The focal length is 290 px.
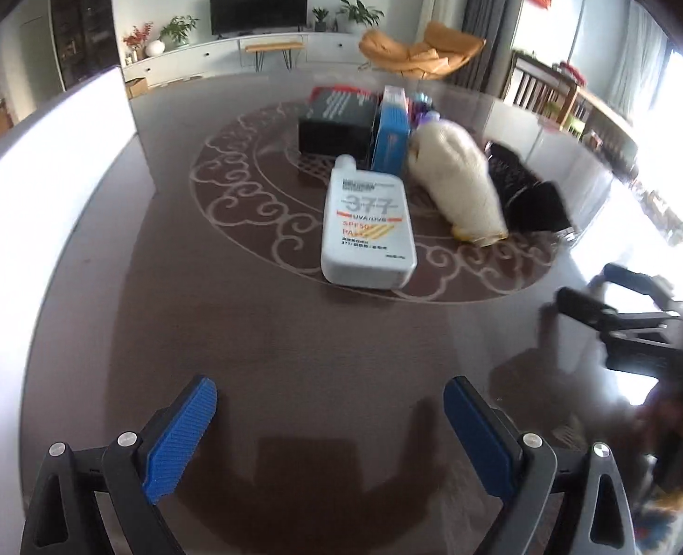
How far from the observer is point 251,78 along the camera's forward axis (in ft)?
1.292

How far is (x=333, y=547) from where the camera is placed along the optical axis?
0.073m

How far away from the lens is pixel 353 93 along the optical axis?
0.778 feet

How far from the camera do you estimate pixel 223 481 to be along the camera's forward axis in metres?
0.083

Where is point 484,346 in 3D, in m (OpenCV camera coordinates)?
(0.076, 0.035, 0.136)

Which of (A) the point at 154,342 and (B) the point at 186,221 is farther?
(B) the point at 186,221

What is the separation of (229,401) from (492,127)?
46.9 cm

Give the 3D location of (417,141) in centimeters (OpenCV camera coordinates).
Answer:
(5.5, -9.8, 18.6)

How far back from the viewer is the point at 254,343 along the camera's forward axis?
0.394ft

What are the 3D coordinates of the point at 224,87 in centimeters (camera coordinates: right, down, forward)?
(-17.8, -30.6, 35.8)

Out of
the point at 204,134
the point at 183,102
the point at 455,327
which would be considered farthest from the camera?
the point at 183,102

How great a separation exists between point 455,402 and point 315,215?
12.9cm

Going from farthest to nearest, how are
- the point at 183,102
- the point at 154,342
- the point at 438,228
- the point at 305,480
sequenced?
the point at 183,102
the point at 438,228
the point at 154,342
the point at 305,480

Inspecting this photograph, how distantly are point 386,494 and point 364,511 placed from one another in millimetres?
11

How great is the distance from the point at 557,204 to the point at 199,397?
0.246 meters

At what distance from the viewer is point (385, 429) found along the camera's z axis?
0.345 ft

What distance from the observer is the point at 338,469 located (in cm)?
9.3

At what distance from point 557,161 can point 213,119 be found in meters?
0.492

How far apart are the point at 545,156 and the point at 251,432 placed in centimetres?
49.0

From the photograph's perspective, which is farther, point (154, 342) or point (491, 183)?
point (491, 183)

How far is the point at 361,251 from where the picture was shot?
0.131 meters

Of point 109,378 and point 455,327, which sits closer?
point 109,378

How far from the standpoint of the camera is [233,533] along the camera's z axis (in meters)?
0.071
